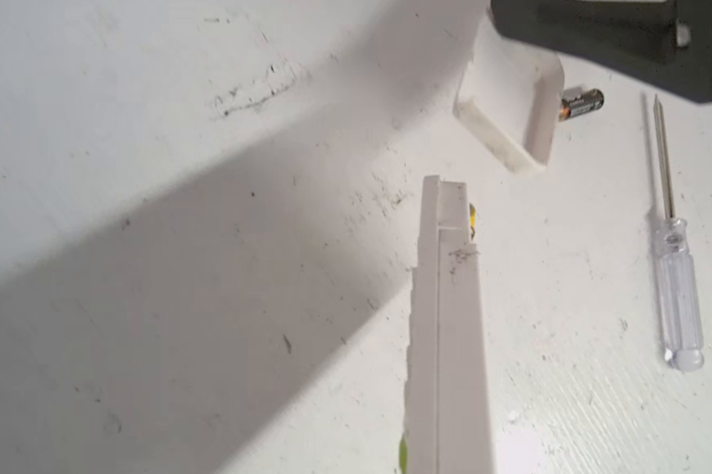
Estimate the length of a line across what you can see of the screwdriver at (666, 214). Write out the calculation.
Actual size: about 13.7 cm
Opposite edges: (653, 114), (687, 370)
Apparent size = sqrt((687 - 653)^2 + (370 - 114)^2) = 258 px
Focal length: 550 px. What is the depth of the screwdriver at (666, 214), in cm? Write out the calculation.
Distance from the camera = focal length * actual size / apparent size = 550 * 13.7 / 258 = 29.2 cm
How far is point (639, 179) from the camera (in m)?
0.301
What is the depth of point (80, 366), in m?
0.151
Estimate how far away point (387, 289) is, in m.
0.206
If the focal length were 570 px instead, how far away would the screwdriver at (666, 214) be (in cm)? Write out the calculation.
Distance from the camera = focal length * actual size / apparent size = 570 * 13.7 / 258 = 30.3 cm
